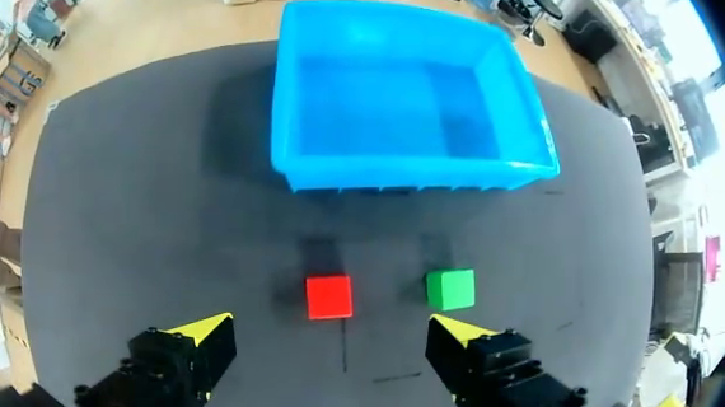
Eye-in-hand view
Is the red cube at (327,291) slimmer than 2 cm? no
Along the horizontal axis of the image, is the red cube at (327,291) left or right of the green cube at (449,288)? left
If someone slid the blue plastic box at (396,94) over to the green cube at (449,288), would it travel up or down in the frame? down
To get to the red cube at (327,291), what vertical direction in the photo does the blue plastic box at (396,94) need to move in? down
